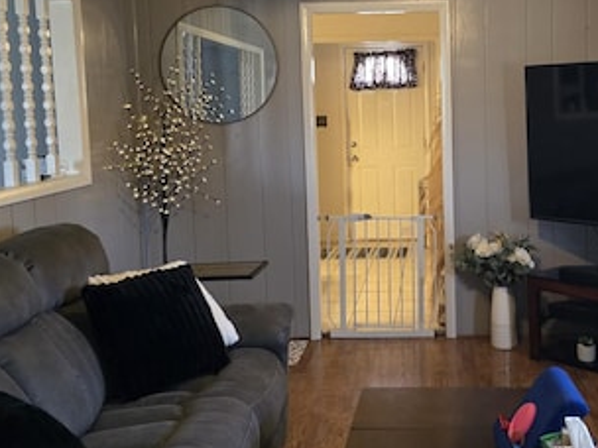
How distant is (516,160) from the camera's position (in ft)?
15.5

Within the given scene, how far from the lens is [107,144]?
14.7ft

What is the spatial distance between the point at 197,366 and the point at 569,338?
2.33 metres

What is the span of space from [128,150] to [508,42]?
7.69ft

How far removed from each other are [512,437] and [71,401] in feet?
4.64

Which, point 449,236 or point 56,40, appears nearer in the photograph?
point 56,40

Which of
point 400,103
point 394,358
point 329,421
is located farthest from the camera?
point 400,103

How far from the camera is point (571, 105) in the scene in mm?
4213

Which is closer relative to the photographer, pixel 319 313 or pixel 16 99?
pixel 16 99

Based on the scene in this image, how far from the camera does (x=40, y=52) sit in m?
3.94

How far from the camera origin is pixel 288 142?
4.87m

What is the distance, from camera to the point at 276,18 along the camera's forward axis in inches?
187

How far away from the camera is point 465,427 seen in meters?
2.43

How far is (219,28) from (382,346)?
2.19 m

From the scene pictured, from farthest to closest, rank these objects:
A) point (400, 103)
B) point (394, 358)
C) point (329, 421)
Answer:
point (400, 103) > point (394, 358) > point (329, 421)

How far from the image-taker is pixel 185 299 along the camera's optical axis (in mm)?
3103

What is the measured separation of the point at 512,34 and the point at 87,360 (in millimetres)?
3087

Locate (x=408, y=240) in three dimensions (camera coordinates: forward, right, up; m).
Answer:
(7.83, 1.10, -0.17)

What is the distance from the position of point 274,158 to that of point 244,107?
36cm

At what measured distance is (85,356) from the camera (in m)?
2.90

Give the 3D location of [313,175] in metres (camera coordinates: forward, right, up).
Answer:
(4.89, 0.10, 0.30)

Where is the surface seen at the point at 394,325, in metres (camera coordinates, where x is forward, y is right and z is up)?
(5.14, 0.63, -0.66)

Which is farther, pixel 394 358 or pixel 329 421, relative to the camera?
pixel 394 358
